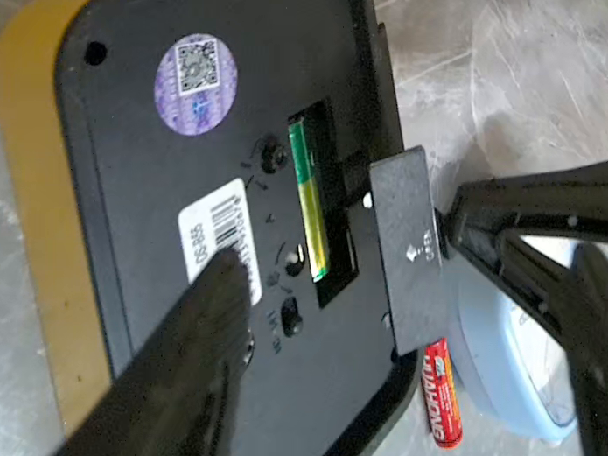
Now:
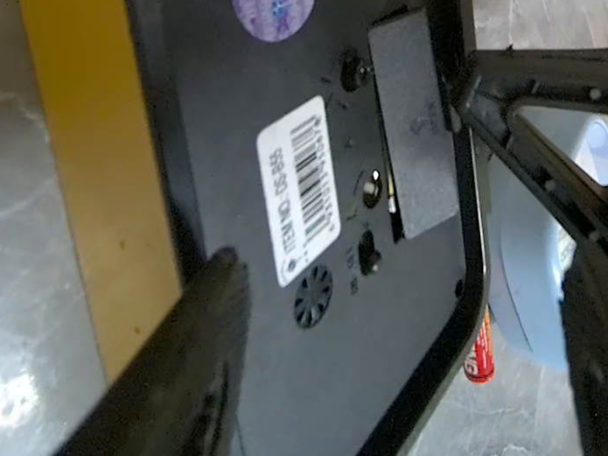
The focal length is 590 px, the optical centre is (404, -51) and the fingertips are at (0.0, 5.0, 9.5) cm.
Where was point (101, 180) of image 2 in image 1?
[53, 254]
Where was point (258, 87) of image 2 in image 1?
[179, 174]
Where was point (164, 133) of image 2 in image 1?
[87, 217]
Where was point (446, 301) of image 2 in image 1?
[381, 366]
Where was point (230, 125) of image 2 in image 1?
[153, 206]
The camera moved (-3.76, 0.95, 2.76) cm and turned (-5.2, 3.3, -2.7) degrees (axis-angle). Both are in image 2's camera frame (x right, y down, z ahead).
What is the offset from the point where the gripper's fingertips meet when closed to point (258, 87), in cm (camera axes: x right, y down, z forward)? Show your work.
Match in image 1: (179, 174)
Lens distortion: small
Without the rotation = (179, 174) rotated by (5.2, -3.3, 2.7) degrees = (137, 108)
Shift in x = 137 − 258 = -121 px
Pixels from centre = 137 − 404 = -267 px
Depth = (focal length × move right − pixels from centre × move ahead) ÷ shift = (590 × (-3.76) − (-267) × 2.76) ÷ (-121) = (-2218.4 − (-736.92)) ÷ (-121) = -1481.48 ÷ (-121) = 12.2 cm
Right of the camera ≈ -3.0 cm
Down from the camera ≈ 2.7 cm
Offset = (right, down, depth) − fingertips = (-3.0, 2.7, 12.2) − (0.0, 5.0, 9.5) = (-3.0, -2.3, 2.7) cm
Between the fingers? no
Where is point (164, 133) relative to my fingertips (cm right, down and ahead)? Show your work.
Match in image 1: (87, 217)
Lens distortion: small
Without the rotation = (87, 217) rotated by (5.2, -3.3, 2.7) degrees = (43, 147)
Shift in x = 43 − 164 = -121 px
Pixels from centre = 43 − 404 = -361 px
Depth = (focal length × move right − pixels from centre × move ahead) ÷ shift = (590 × (-3.76) − (-361) × 2.76) ÷ (-121) = (-2218.4 − (-996.36)) ÷ (-121) = -1222.04 ÷ (-121) = 10.1 cm
Right of the camera ≈ -4.1 cm
Down from the camera ≈ 3.0 cm
Offset = (right, down, depth) − fingertips = (-4.1, 3.0, 10.1) − (0.0, 5.0, 9.5) = (-4.1, -2.0, 0.6) cm
Between the fingers? maybe
